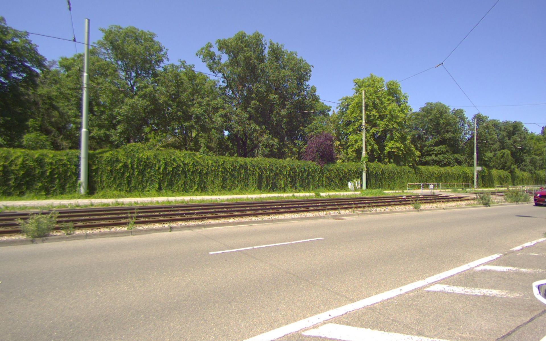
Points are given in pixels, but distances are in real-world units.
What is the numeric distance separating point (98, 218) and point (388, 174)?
3077 cm

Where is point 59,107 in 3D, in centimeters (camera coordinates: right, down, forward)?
(-2456, -714, 3190)

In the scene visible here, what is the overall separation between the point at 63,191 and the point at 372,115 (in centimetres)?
3238

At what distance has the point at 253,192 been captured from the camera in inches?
858

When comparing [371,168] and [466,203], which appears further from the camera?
[371,168]

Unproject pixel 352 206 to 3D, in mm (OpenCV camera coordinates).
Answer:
(3910, 1661, 14122)

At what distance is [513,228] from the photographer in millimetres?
8080

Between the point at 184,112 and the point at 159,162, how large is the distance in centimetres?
991

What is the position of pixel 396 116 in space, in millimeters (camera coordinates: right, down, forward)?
(14719, -6463, 33902)

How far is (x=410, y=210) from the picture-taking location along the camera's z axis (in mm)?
12788

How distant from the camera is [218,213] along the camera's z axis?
1062 cm

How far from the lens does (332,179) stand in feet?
92.6

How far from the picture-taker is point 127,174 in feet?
60.2

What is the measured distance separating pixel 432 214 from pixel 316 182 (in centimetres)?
1590

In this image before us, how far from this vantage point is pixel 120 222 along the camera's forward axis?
8815 mm

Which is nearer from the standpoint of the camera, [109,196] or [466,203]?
[466,203]

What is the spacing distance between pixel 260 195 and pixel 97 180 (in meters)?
10.2

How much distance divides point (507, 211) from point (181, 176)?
18725 mm

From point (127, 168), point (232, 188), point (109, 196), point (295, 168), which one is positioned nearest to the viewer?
point (109, 196)

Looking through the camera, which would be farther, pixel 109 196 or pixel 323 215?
pixel 109 196

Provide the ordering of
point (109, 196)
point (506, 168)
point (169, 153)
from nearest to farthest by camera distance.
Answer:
point (109, 196)
point (169, 153)
point (506, 168)

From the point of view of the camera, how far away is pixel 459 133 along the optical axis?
4598 centimetres

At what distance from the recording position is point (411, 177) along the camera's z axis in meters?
35.5
